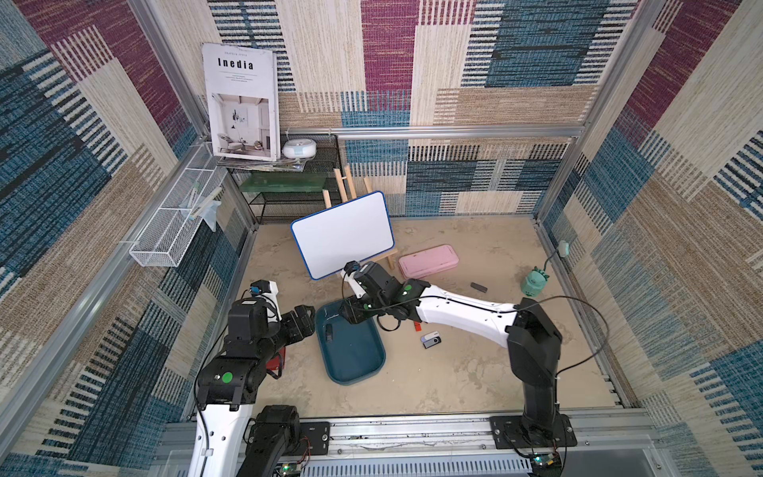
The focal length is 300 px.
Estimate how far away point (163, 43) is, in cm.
75.1
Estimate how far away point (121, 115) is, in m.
0.656
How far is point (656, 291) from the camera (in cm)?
74.1
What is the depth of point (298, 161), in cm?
80.4
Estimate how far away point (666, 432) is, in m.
0.736
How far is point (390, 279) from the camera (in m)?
0.662
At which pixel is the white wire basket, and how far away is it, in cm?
(163, 241), 71.5 cm
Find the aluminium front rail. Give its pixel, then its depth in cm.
(443, 446), 74.3 cm
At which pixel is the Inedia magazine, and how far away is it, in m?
(243, 82), 0.772 m
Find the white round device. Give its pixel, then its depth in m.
(297, 148), 0.888 m
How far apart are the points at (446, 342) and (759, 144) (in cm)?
76.2
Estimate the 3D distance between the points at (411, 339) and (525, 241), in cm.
59.6
